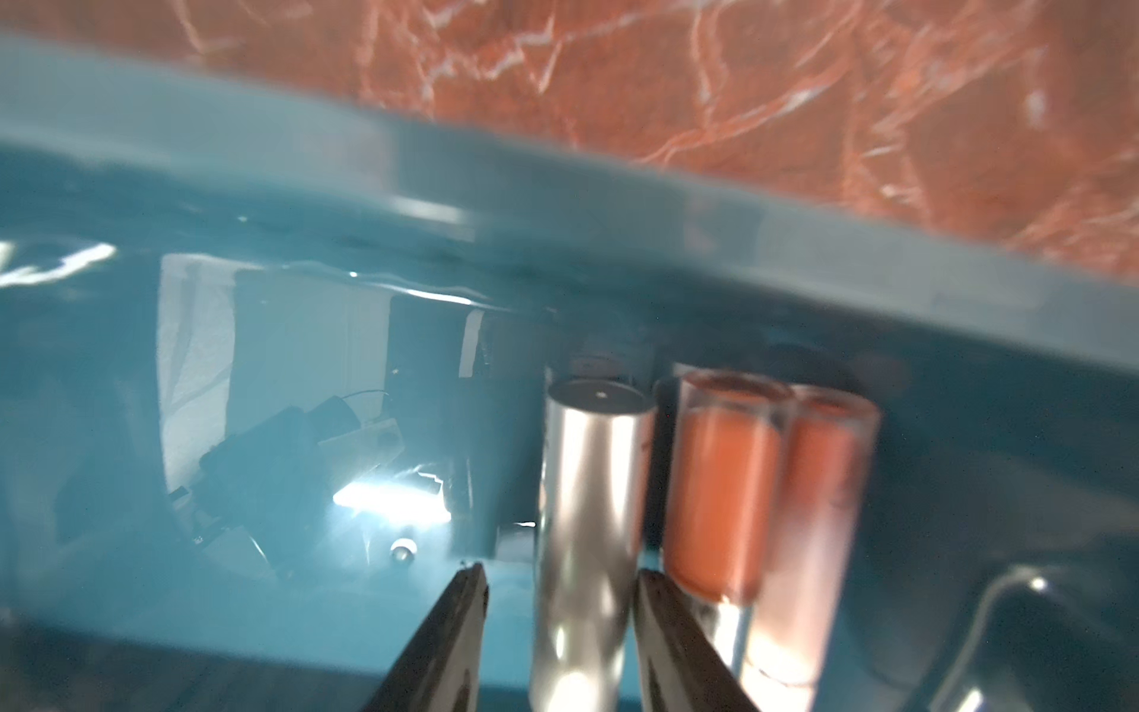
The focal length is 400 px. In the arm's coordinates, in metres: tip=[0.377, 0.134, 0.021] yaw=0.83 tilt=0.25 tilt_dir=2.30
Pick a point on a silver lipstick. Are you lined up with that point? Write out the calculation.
Silver lipstick: at (591, 493)
Where the gripper would land: (558, 585)
Gap right in the picture ≈ 0.006 m
Gap up in the picture ≈ 0.029 m
Picture right, in the arm's axes = (cos(yaw), sin(yaw)) = (cos(0.83), sin(0.83)) = (0.675, 0.738)
Picture up, in the arm's axes = (-sin(yaw), cos(yaw)) = (-0.738, 0.675)
Move = gap right × picture right + gap up × picture up = 0.006 × (0.675, 0.738) + 0.029 × (-0.738, 0.675) = (-0.017, 0.024) m
New position = tip + move = (0.377, 0.134) + (-0.017, 0.024) = (0.360, 0.158) m
Distance to move = √((-0.017)² + 0.024²) = 0.029 m
Lined up (within 0.02 m)? 0.029 ≥ 0.02, so no
